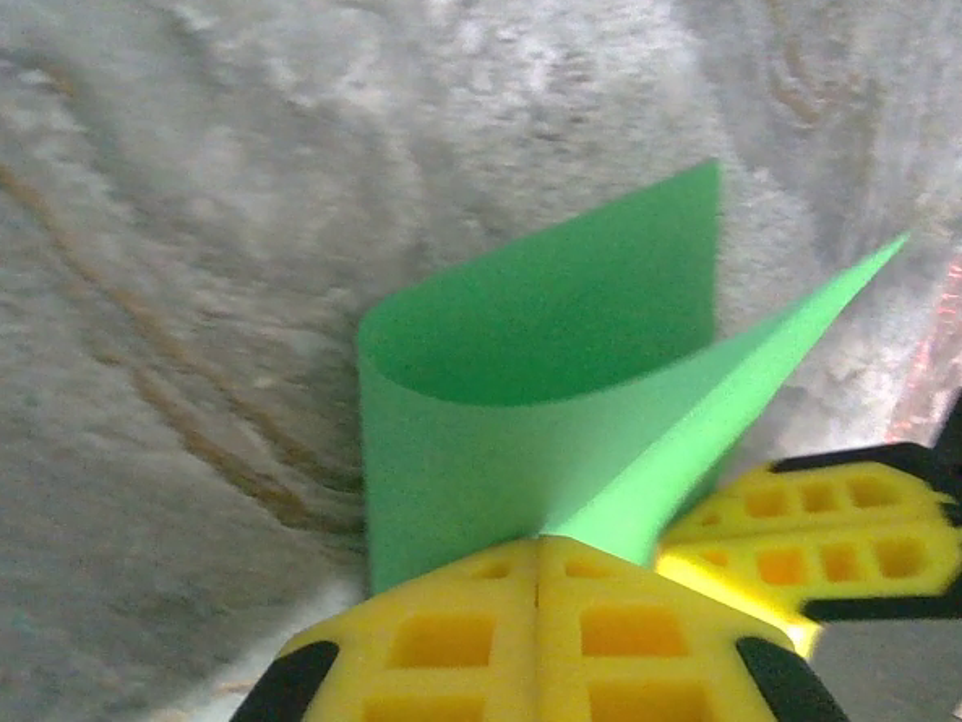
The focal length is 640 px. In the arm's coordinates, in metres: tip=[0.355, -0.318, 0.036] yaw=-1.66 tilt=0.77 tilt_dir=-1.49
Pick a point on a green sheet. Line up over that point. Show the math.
Green sheet: at (549, 385)
Where the gripper would land: (454, 518)
Gap right in the image ~ 0.019 m
Gap up in the image ~ 0.019 m
Image right, in the arm's axes = (cos(yaw), sin(yaw)) = (cos(-1.66), sin(-1.66)) = (-0.089, -0.996)
Image up, in the arm's axes = (-sin(yaw), cos(yaw)) = (0.996, -0.089)
Move = gap right * image right + gap up * image up = 0.019 * (-0.089, -0.996) + 0.019 * (0.996, -0.089) = (0.017, -0.021) m
New position = tip + move = (0.355, -0.318) + (0.017, -0.021) = (0.372, -0.339) m
Distance to move = sqrt(0.017**2 + (-0.021)**2) = 0.027 m
Lined up already (within 0.02 m)? 0.027 >= 0.02, so no
